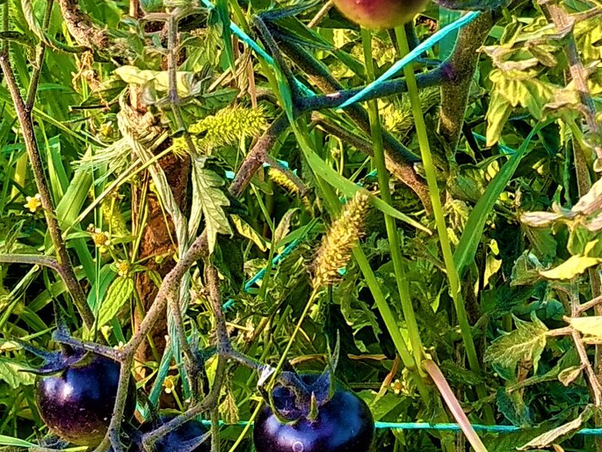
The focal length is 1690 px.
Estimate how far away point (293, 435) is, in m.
0.582
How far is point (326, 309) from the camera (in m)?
0.657
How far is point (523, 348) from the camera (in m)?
0.595
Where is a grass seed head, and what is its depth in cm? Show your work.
Pixel: (341, 241)
Edge pixels: (316, 288), (365, 191)
Size in the image = √((365 - 316)² + (288 - 191)²) = 109 px
Actual size ≈ 3.7 cm
Distance = focal length × actual size / size in the image = 1690 × 3.7 / 109 = 57.4 cm
